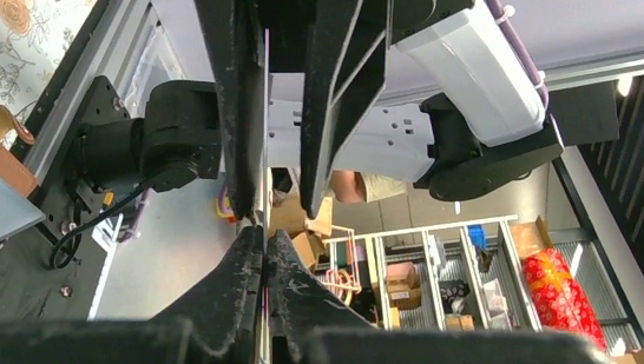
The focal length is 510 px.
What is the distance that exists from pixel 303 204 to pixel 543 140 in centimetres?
33.5

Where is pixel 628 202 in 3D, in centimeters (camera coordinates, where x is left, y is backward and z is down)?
(-250.0, -442.3, 16.3)

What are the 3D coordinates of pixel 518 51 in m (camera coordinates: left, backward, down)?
(-0.147, -0.396, -0.099)

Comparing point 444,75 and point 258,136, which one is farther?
point 444,75

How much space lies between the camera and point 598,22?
2.459 ft

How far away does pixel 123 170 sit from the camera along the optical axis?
1.468 ft

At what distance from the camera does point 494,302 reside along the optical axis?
421.2 centimetres

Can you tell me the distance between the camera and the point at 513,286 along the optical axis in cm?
419.0

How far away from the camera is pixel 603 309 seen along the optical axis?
4287 millimetres

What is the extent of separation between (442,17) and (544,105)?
173mm

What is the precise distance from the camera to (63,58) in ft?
1.547

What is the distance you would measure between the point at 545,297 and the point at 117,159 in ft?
13.302

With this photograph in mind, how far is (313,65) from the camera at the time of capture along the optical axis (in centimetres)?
15.5

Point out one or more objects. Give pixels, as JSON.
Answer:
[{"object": "credit card", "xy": [267, 145]}]

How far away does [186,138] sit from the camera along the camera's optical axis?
415 mm

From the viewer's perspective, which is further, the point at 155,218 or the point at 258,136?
the point at 155,218

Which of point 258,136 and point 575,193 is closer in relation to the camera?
point 258,136

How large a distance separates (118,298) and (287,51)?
39.3 centimetres
